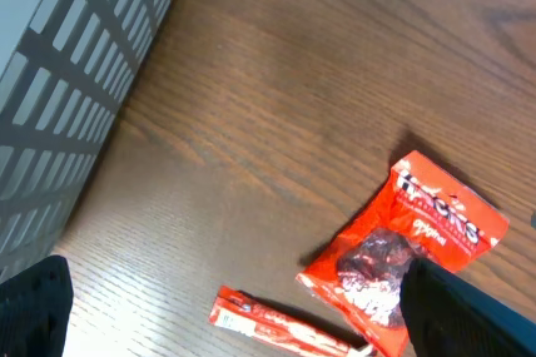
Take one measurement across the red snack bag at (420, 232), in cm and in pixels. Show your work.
Physical size ≈ 15.3 cm
Opposite edges: (347, 318), (461, 185)
Size in pixels = sqrt((461 - 347)^2 + (318 - 185)^2) = 175 px
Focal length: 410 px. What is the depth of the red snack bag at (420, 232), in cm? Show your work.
Depth = focal length * physical size / size in pixels = 410 * 15.3 / 175 = 35.8 cm
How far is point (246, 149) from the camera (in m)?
0.383
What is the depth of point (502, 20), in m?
0.403
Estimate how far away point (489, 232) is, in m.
0.356
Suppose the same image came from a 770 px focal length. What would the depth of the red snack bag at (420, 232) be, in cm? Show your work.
Depth = focal length * physical size / size in pixels = 770 * 15.3 / 175 = 67.3 cm
